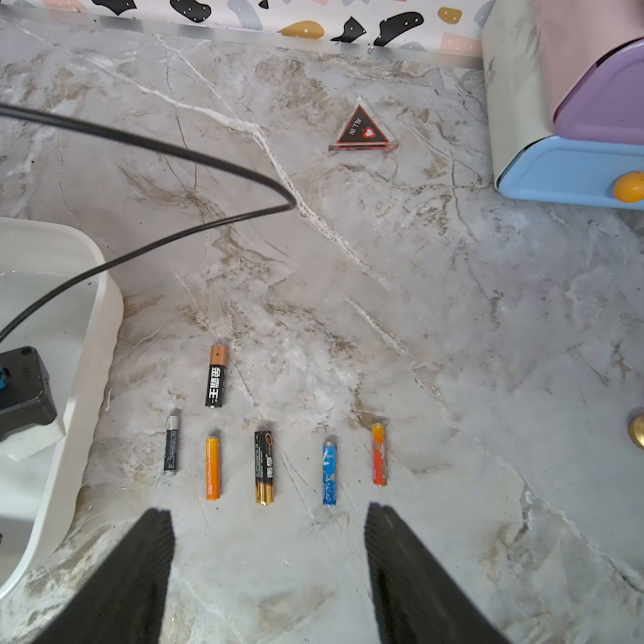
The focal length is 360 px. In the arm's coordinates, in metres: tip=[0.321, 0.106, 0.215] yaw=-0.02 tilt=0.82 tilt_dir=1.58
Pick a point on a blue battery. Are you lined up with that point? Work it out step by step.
Blue battery: pixel (329, 446)
Going straight down, the gripper lands at: (280, 485)
Offset right in the picture ≈ 0.039 m
Offset up in the picture ≈ 0.027 m
Picture right, in the arm's axes = (cos(yaw), sin(yaw)) = (cos(-0.02), sin(-0.02)) = (1.000, -0.020)
Picture up, in the arm's axes = (-sin(yaw), cos(yaw)) = (0.020, 1.000)
Move = offset right × picture right + offset up × picture up = 0.039 × (1.000, -0.020) + 0.027 × (0.020, 1.000) = (0.040, 0.026) m
Goal = tip + move = (0.321, 0.106) + (0.040, 0.026) = (0.361, 0.132) m
Length of the move = √(0.040² + 0.026²) = 0.048 m
Lined up (within 0.02 m)? 0.048 ≥ 0.02, so no
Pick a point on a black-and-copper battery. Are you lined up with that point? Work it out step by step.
Black-and-copper battery: pixel (262, 437)
Going straight down, the gripper lands at: (280, 485)
Offset right in the picture ≈ -0.014 m
Offset up in the picture ≈ 0.033 m
Picture right, in the arm's axes = (cos(yaw), sin(yaw)) = (cos(-0.02), sin(-0.02)) = (1.000, -0.020)
Picture up, in the arm's axes = (-sin(yaw), cos(yaw)) = (0.020, 1.000)
Move = offset right × picture right + offset up × picture up = -0.014 × (1.000, -0.020) + 0.033 × (0.020, 1.000) = (-0.013, 0.033) m
Goal = tip + move = (0.321, 0.106) + (-0.013, 0.033) = (0.308, 0.139) m
Length of the move = √((-0.013)² + 0.033²) = 0.035 m
Lined up (within 0.02 m)? 0.035 ≥ 0.02, so no
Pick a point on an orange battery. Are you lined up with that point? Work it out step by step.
Orange battery: pixel (376, 427)
Going straight down, the gripper lands at: (280, 485)
Offset right in the picture ≈ 0.077 m
Offset up in the picture ≈ 0.040 m
Picture right, in the arm's axes = (cos(yaw), sin(yaw)) = (cos(-0.02), sin(-0.02)) = (1.000, -0.020)
Picture up, in the arm's axes = (-sin(yaw), cos(yaw)) = (0.020, 1.000)
Move = offset right × picture right + offset up × picture up = 0.077 × (1.000, -0.020) + 0.040 × (0.020, 1.000) = (0.078, 0.038) m
Goal = tip + move = (0.321, 0.106) + (0.078, 0.038) = (0.399, 0.144) m
Length of the move = √(0.078² + 0.038²) = 0.087 m
Lined up (within 0.02 m)? 0.087 ≥ 0.02, so no
